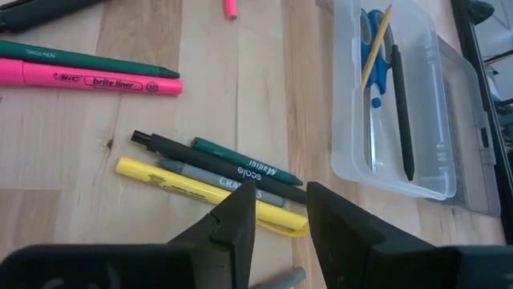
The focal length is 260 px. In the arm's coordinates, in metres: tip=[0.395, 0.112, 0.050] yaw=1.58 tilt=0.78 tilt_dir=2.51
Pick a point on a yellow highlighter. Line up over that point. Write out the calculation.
Yellow highlighter: at (207, 197)
Where the gripper would land: (219, 197)
Error right in the image ~ -0.010 m
Error up in the image ~ 0.000 m
Image right, in the arm's axes = (cos(yaw), sin(yaw)) = (cos(1.58), sin(1.58)) = (-0.009, 1.000)
Image up, in the arm's axes = (-sin(yaw), cos(yaw)) = (-1.000, -0.009)
Move = error right * image right + error up * image up = -0.010 * (-0.009, 1.000) + 0.000 * (-1.000, -0.009) = (0.000, -0.010) m
Goal = tip + move = (0.395, 0.112) + (0.000, -0.010) = (0.395, 0.102) m
Distance to move = sqrt(0.000**2 + (-0.010)**2) = 0.010 m
Lined up already (within 0.02 m)? 0.010 < 0.02, so yes
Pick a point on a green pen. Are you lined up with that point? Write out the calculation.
Green pen: at (231, 156)
Where the gripper would land: (219, 197)
Error right in the image ~ 0.004 m
Error up in the image ~ 0.026 m
Image right, in the arm's axes = (cos(yaw), sin(yaw)) = (cos(1.58), sin(1.58)) = (-0.009, 1.000)
Image up, in the arm's axes = (-sin(yaw), cos(yaw)) = (-1.000, -0.009)
Move = error right * image right + error up * image up = 0.004 * (-0.009, 1.000) + 0.026 * (-1.000, -0.009) = (-0.026, 0.004) m
Goal = tip + move = (0.395, 0.112) + (-0.026, 0.004) = (0.369, 0.116) m
Distance to move = sqrt((-0.026)**2 + 0.004**2) = 0.026 m
Lined up (within 0.02 m)? 0.026 >= 0.02, so no
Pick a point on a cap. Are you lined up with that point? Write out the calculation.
Cap: at (213, 164)
Where the gripper would land: (219, 197)
Error right in the image ~ -0.008 m
Error up in the image ~ 0.020 m
Image right, in the arm's axes = (cos(yaw), sin(yaw)) = (cos(1.58), sin(1.58)) = (-0.009, 1.000)
Image up, in the arm's axes = (-sin(yaw), cos(yaw)) = (-1.000, -0.009)
Move = error right * image right + error up * image up = -0.008 * (-0.009, 1.000) + 0.020 * (-1.000, -0.009) = (-0.020, -0.008) m
Goal = tip + move = (0.395, 0.112) + (-0.020, -0.008) = (0.375, 0.104) m
Distance to move = sqrt((-0.020)**2 + (-0.008)**2) = 0.022 m
Lined up (within 0.02 m)? 0.022 >= 0.02, so no
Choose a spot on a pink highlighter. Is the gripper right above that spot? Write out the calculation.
Pink highlighter: at (101, 80)
Where the gripper would land: (219, 197)
Error right in the image ~ -0.072 m
Error up in the image ~ 0.058 m
Image right, in the arm's axes = (cos(yaw), sin(yaw)) = (cos(1.58), sin(1.58)) = (-0.009, 1.000)
Image up, in the arm's axes = (-sin(yaw), cos(yaw)) = (-1.000, -0.009)
Move = error right * image right + error up * image up = -0.072 * (-0.009, 1.000) + 0.058 * (-1.000, -0.009) = (-0.057, -0.073) m
Goal = tip + move = (0.395, 0.112) + (-0.057, -0.073) = (0.338, 0.039) m
Distance to move = sqrt((-0.057)**2 + (-0.073)**2) = 0.093 m
Lined up (within 0.02 m)? 0.093 >= 0.02, so no
